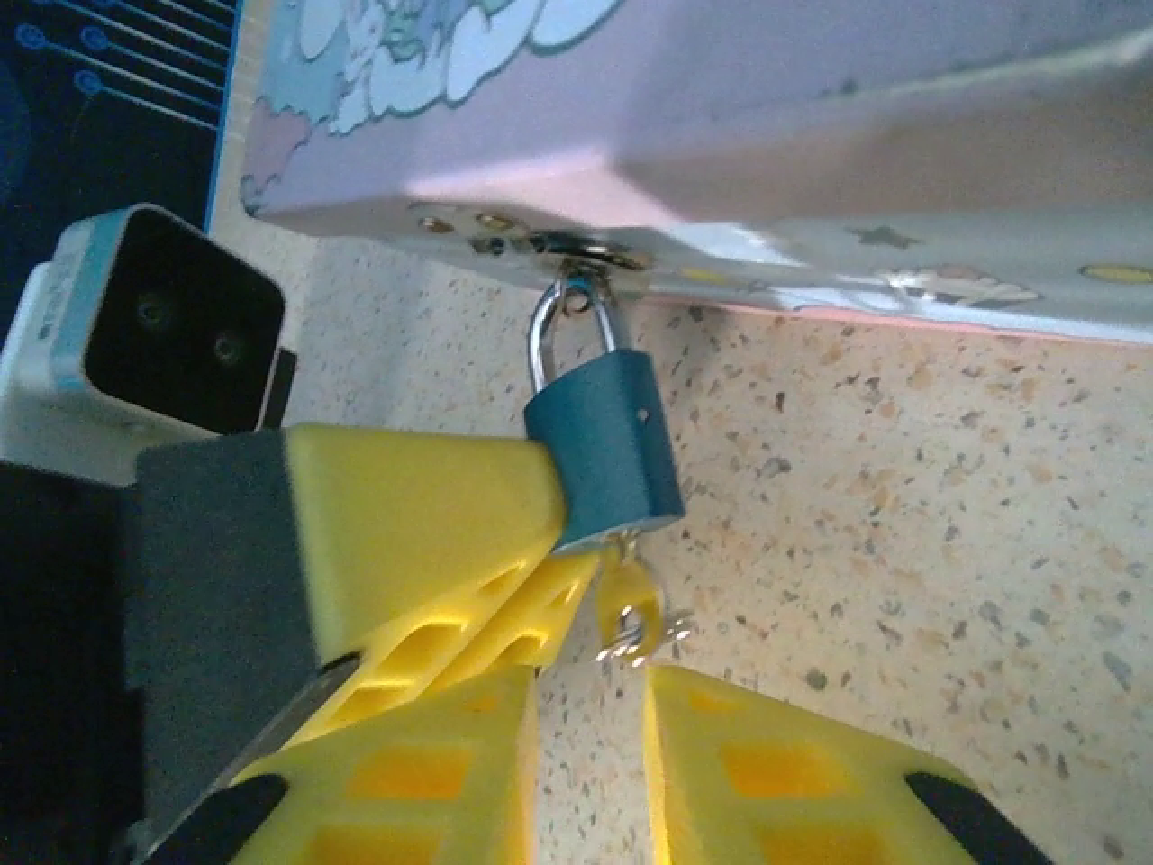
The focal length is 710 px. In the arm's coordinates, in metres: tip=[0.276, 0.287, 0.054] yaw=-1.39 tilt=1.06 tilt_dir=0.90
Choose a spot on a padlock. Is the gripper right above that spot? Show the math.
Padlock: at (608, 451)
Going straight down, the gripper lands at: (784, 682)
Error right in the picture: about 0.003 m
Error up in the picture: about 0.033 m
Picture right, in the arm's axes = (cos(yaw), sin(yaw)) = (cos(-1.39), sin(-1.39)) = (0.180, -0.984)
Picture up, in the arm's axes = (-sin(yaw), cos(yaw)) = (0.984, 0.180)
Move = error right * picture right + error up * picture up = 0.003 * (0.180, -0.984) + 0.033 * (0.984, 0.180) = (0.033, 0.003) m
Goal = tip + move = (0.276, 0.287) + (0.033, 0.003) = (0.309, 0.290) m
Distance to move = sqrt(0.033^2 + 0.003^2) = 0.033 m
Lined up (within 0.02 m)? 0.033 >= 0.02, so no
